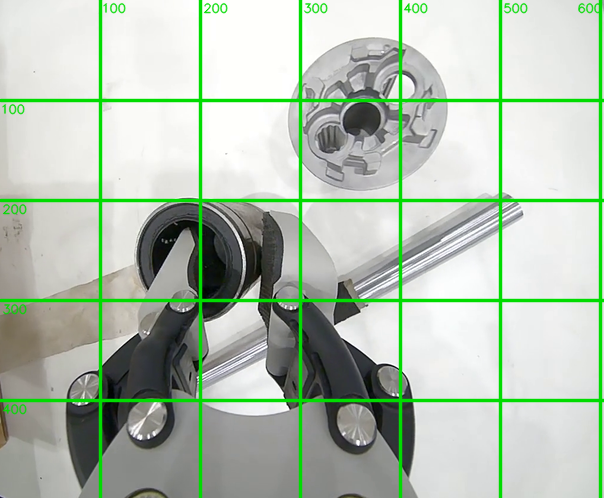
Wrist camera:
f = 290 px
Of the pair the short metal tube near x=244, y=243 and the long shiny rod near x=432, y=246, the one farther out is the long shiny rod.
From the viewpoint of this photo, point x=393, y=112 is 99 millimeters away.
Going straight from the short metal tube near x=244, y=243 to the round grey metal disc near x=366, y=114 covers 64 millimeters.
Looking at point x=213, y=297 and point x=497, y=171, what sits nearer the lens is point x=213, y=297.
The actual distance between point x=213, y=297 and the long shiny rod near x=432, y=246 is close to 111 millimeters.
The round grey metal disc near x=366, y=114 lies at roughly 100 millimeters from the camera.
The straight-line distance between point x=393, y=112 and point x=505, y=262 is 110 millimeters.
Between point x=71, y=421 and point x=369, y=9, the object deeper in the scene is point x=369, y=9.
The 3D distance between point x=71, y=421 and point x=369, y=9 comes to 212 millimeters.
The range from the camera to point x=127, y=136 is 174 millimeters.
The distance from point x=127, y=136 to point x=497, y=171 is 224 millimeters.
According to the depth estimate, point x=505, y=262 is 158 millimeters from the camera.
